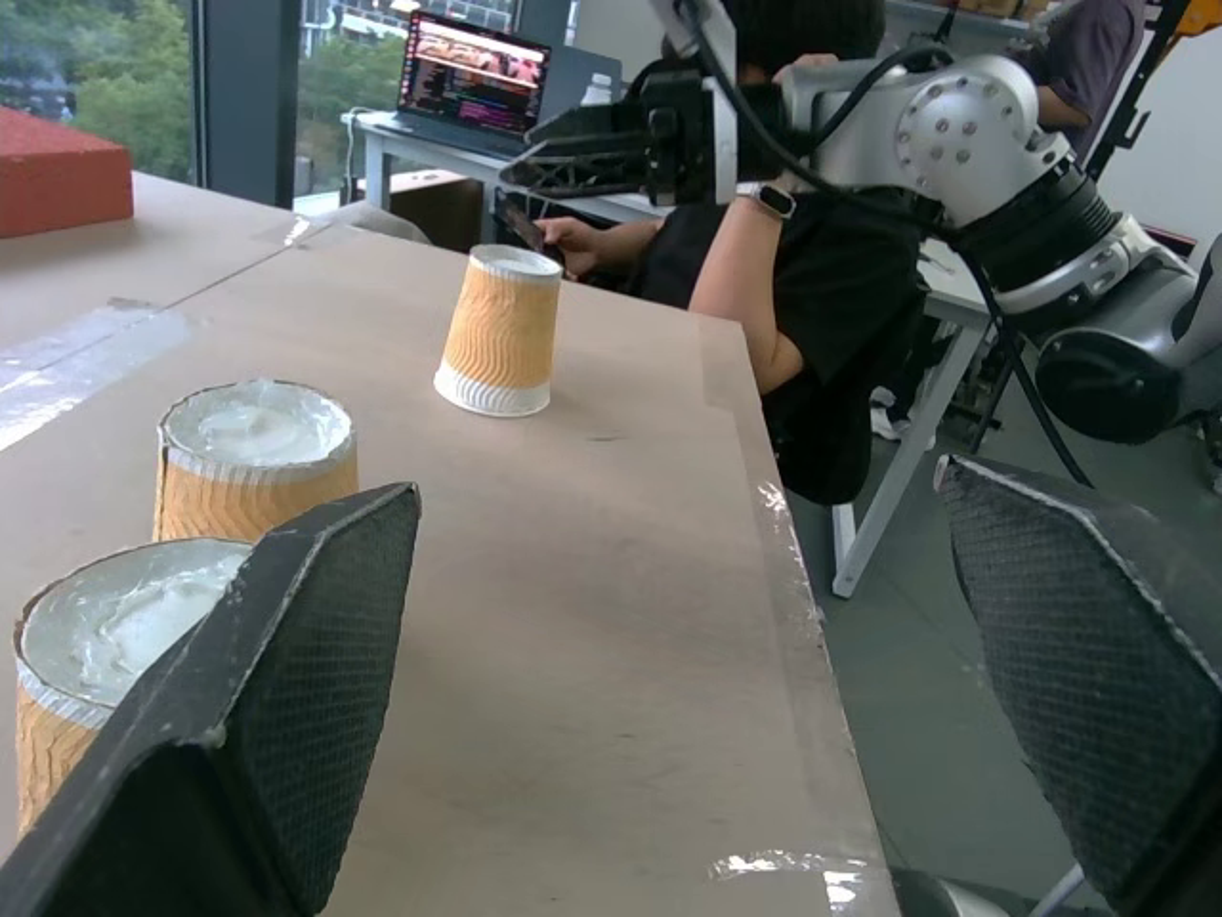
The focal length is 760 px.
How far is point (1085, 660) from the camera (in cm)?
7.1
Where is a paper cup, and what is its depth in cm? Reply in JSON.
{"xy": [493, 371], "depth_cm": 42.5}
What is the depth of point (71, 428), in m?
0.333
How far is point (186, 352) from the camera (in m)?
0.418
